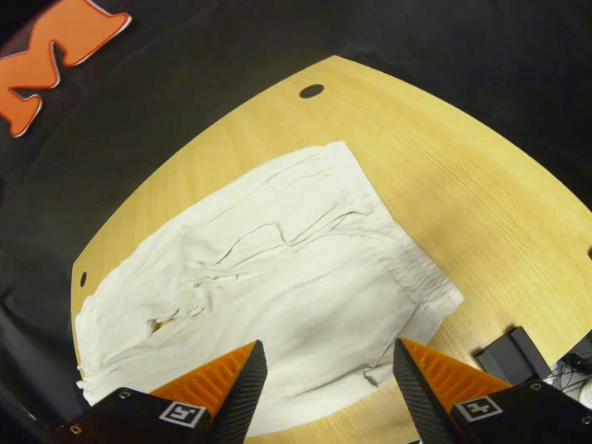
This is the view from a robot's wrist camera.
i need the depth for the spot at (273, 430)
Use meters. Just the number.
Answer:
0.215
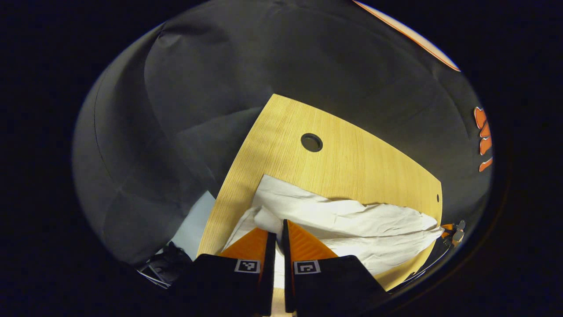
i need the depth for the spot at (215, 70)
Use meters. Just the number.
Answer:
0.214
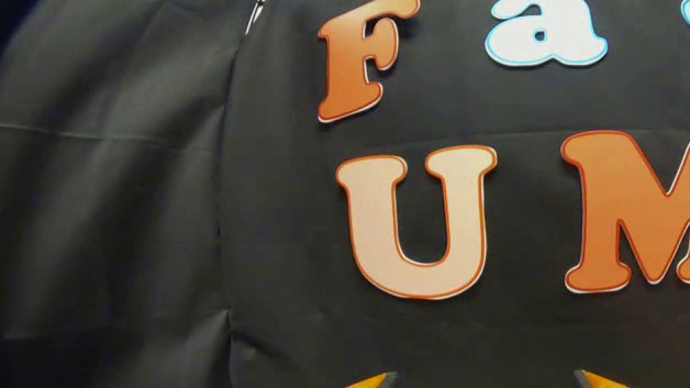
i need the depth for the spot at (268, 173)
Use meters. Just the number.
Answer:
0.793
